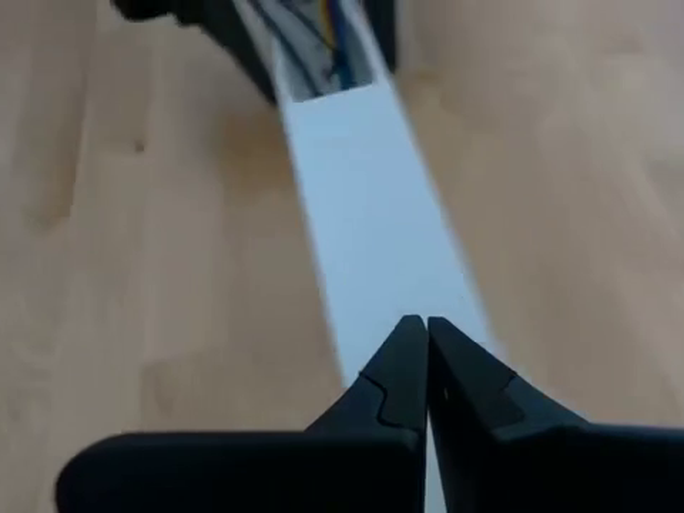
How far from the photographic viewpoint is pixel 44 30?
1.278 ft

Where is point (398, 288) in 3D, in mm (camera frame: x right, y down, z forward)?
(14, 8, 109)

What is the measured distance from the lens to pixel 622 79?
0.23 meters

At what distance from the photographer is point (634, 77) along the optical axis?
0.751 ft

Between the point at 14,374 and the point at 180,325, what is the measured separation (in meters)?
0.08

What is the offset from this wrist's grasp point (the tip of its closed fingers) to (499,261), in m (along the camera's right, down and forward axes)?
(0.050, -0.017, 0.088)

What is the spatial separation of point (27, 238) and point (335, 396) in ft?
0.67

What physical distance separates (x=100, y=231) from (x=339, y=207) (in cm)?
18.8

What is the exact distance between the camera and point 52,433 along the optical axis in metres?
0.20

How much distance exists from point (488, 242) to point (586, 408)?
0.08 metres

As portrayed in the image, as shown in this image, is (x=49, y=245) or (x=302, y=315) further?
(x=49, y=245)

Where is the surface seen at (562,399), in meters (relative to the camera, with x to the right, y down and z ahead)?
(0.081, 0.053, 0.163)

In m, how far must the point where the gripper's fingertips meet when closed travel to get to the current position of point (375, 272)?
0.02

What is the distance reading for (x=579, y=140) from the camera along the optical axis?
21.7 cm

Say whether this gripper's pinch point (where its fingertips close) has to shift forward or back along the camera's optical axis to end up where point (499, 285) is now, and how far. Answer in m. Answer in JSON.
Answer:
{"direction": "forward", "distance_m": 0.082}

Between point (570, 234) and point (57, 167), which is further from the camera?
point (57, 167)

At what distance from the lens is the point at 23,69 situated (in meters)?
0.37

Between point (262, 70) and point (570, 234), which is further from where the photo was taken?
point (262, 70)

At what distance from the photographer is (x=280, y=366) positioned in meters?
0.20

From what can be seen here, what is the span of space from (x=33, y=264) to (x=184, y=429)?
13.9 cm

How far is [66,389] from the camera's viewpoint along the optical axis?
0.21 meters

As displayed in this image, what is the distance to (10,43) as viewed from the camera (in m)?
0.39

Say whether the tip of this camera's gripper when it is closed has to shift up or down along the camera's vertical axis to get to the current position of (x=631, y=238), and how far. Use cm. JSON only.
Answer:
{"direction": "up", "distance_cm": 2.7}

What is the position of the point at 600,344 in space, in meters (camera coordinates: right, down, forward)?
(0.099, 0.034, 0.169)

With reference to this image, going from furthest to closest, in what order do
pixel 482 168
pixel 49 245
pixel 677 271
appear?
pixel 49 245
pixel 482 168
pixel 677 271

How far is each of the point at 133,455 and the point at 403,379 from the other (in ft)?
0.14

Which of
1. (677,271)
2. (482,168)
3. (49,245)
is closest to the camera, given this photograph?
(677,271)
